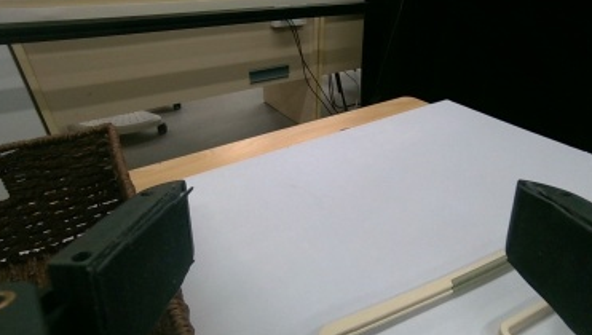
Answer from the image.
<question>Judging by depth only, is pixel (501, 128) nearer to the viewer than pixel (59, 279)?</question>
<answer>No.</answer>
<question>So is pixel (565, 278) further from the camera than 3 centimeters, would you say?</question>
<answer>Yes.</answer>
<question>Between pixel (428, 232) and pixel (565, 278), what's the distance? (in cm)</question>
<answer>~32.1 centimeters.</answer>
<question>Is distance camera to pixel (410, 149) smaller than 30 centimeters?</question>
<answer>No.</answer>
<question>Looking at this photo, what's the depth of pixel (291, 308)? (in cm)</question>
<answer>~29.6 centimeters.</answer>
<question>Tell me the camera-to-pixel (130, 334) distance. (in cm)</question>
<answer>~6.7 centimeters.</answer>
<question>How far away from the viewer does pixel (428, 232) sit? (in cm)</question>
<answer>~37.7 centimeters.</answer>
